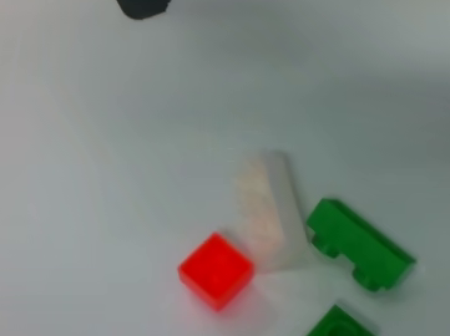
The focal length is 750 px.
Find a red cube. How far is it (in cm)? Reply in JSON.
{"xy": [216, 271], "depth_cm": 21.6}
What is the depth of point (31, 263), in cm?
22.8
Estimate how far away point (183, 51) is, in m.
0.26
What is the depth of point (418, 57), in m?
0.26
